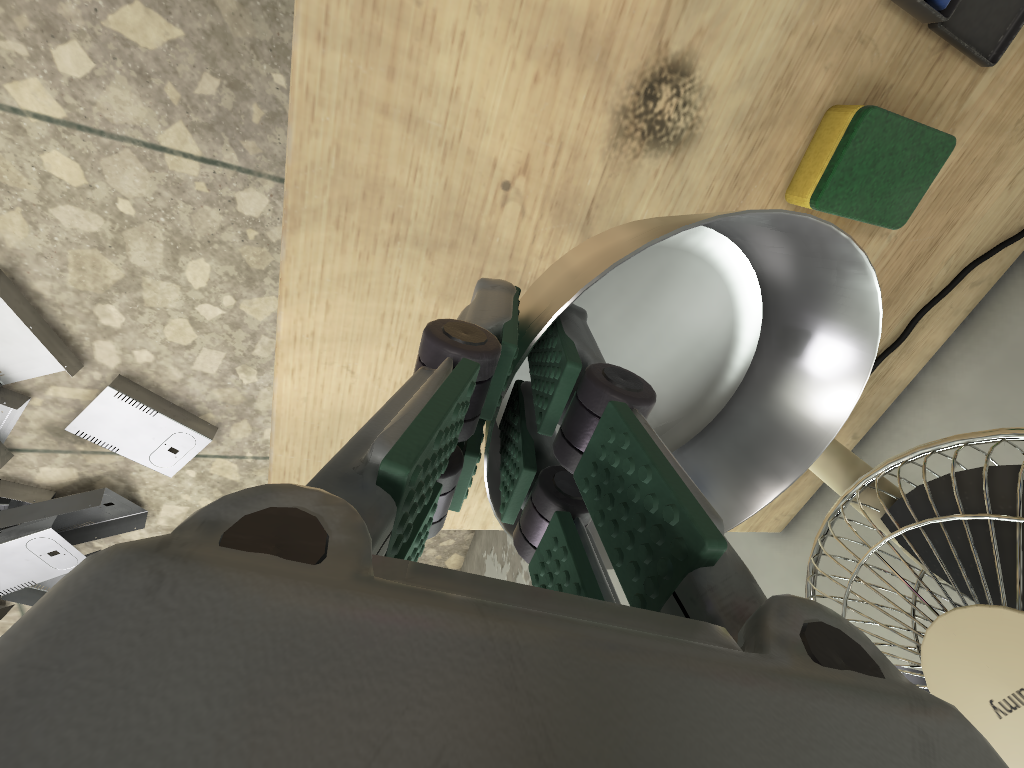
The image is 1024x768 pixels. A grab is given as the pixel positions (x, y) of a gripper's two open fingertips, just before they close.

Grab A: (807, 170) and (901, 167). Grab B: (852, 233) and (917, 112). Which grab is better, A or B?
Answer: B

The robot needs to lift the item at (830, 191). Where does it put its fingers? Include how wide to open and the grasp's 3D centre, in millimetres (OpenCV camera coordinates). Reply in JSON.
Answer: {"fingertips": [[822, 228], [893, 101]], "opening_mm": 87, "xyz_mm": [256, -160, 326]}

